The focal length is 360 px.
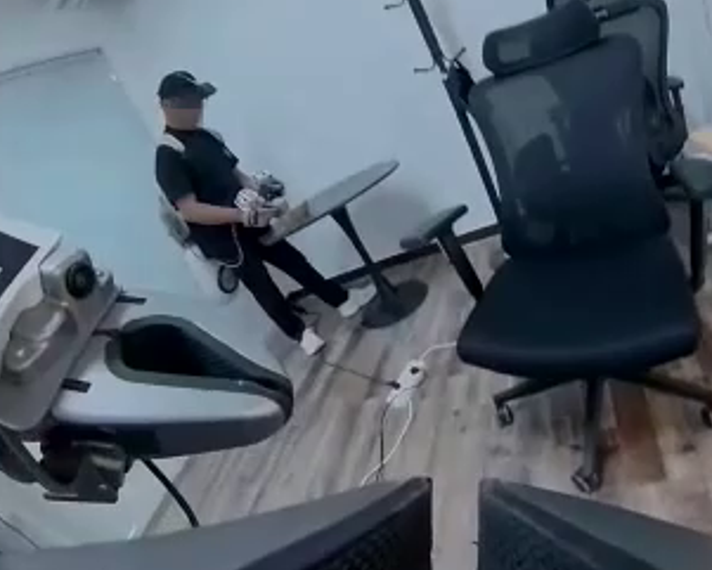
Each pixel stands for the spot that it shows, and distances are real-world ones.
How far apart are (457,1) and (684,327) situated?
5.719 ft

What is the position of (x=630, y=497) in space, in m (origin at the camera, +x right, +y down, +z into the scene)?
(0.631, 0.523, 0.602)

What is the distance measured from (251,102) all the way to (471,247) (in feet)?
5.35

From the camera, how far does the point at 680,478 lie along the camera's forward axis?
1.806 ft

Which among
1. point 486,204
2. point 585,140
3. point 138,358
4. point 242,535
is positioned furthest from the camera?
point 486,204

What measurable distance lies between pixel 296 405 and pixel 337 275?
1201 mm

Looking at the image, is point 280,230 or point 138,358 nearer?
point 138,358

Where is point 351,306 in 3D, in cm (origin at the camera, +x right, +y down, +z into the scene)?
(-3.2, 13.0, 224.6)

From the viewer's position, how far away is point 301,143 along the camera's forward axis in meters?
2.19

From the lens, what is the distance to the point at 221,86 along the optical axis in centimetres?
217.8

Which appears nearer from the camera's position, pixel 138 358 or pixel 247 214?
pixel 138 358

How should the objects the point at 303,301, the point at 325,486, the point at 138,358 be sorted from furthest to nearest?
the point at 303,301
the point at 325,486
the point at 138,358

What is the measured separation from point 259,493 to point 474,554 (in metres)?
0.94

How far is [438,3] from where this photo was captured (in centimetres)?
146.0

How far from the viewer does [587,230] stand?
31.98 inches

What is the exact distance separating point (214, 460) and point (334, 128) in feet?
6.20

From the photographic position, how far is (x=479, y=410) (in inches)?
43.98

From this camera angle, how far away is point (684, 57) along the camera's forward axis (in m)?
1.02

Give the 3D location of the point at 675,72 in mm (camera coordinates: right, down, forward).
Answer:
(1354, -1029, 1070)

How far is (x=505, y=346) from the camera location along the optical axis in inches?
25.96

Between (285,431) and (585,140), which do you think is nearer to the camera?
(585,140)

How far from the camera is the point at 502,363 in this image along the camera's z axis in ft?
2.16

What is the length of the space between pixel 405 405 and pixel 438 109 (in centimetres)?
147.5
